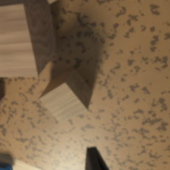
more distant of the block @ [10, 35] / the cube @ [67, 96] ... cube
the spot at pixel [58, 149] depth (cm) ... 29
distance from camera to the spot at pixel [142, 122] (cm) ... 25
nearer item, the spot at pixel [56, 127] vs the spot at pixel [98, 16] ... spot at pixel [98, 16]
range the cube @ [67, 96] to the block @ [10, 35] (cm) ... 7
